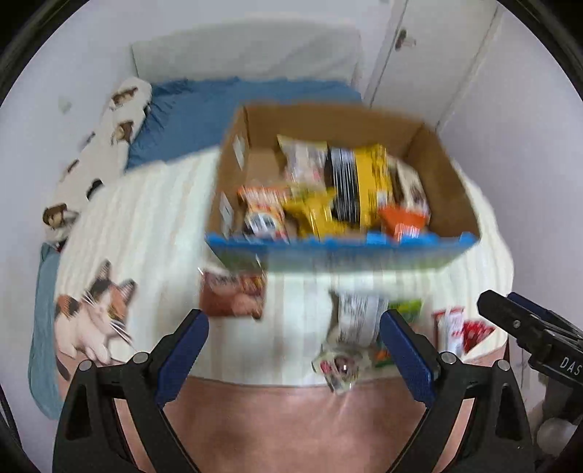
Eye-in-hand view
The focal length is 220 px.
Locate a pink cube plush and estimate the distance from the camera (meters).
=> No pink cube plush in view
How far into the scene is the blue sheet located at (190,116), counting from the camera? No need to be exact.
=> Approximately 0.98 metres
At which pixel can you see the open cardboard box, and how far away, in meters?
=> (452,175), 0.27 metres
